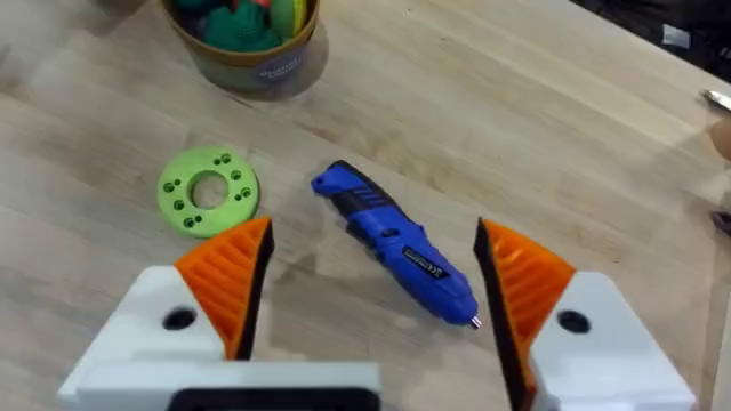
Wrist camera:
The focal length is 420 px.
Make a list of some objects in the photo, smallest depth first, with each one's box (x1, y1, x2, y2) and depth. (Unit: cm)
teal toy: [203, 1, 282, 53], 38.3 cm
brown bucket: [159, 0, 320, 91], 38.3 cm
blue electric screwdriver: [312, 160, 481, 329], 39.7 cm
green plastic ring: [158, 147, 259, 237], 40.0 cm

